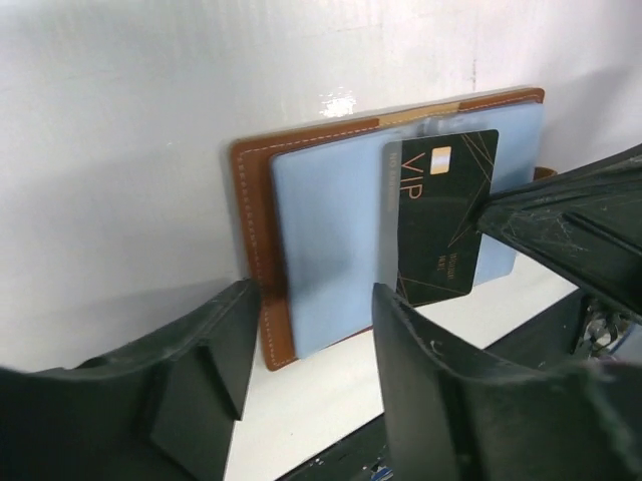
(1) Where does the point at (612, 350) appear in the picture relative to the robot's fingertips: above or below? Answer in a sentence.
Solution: The point at (612, 350) appears below the robot's fingertips in the picture.
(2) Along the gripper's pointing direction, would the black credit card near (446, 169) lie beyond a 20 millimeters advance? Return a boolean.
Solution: true
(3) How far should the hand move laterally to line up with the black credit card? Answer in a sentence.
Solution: With respect to the gripper tips, the lateral displacement of the black credit card is 54 millimeters to the right.
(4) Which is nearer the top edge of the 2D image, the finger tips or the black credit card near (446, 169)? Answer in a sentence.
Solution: The black credit card near (446, 169) is nearer the top of the 2D image than the finger tips.
